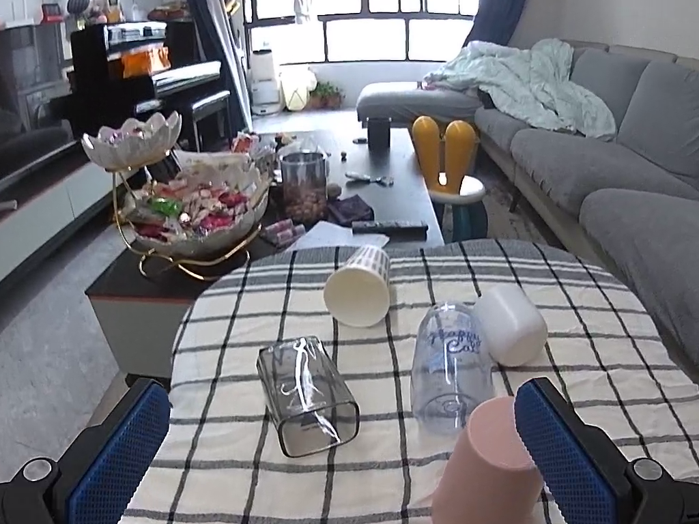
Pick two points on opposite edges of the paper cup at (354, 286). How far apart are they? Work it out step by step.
True size ≈ 7.0 cm
Edge pixels: (325, 286), (388, 286)
Apparent size = 388 - 325 = 63 px
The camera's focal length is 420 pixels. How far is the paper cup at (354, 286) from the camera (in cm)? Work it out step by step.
Distance = focal length × true size / apparent size = 420 × 7.0 / 63 = 46.7 cm
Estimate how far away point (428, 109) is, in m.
2.441
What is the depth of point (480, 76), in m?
2.290
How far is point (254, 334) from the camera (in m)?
0.473
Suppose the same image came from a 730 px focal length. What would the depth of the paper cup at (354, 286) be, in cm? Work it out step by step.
Distance = focal length × true size / apparent size = 730 × 7.0 / 63 = 81.1 cm
